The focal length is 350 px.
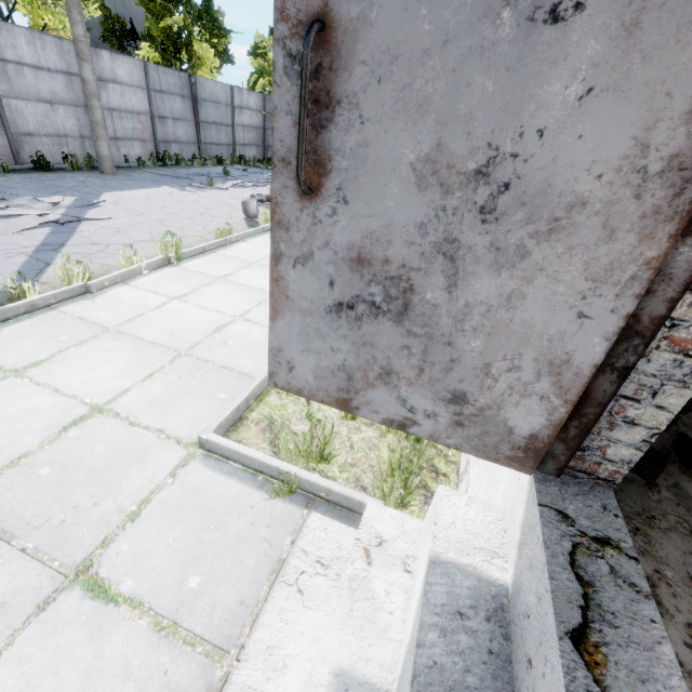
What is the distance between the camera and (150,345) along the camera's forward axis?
3820 millimetres

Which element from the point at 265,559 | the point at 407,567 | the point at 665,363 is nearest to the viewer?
the point at 665,363

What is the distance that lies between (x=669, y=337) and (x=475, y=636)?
113cm

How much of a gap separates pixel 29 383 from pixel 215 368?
5.12 feet

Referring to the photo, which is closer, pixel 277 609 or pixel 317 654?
pixel 317 654

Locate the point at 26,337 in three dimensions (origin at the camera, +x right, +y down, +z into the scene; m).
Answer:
(-3.37, -0.09, 3.65)

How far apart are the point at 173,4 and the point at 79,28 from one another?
1166 cm

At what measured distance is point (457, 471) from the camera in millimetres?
2863

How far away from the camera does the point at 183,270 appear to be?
5.71 metres

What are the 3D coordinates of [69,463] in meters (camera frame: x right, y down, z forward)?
(-1.98, 0.84, 2.48)

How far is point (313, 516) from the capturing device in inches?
80.9

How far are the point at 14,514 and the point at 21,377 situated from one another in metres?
1.54

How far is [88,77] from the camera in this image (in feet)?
35.2

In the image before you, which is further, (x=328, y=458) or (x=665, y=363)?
(x=328, y=458)

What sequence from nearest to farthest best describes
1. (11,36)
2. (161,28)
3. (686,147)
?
(686,147) < (11,36) < (161,28)

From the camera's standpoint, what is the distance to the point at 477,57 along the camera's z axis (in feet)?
2.80

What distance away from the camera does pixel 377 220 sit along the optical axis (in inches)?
43.7

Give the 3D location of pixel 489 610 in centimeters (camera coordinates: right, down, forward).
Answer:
(50, 92, 121)

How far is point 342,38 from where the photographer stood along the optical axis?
93cm

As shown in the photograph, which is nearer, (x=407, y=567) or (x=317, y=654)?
(x=317, y=654)

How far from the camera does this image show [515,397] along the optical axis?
1.23 meters

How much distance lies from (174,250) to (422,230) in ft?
19.9

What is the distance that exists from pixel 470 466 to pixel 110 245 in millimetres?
6919
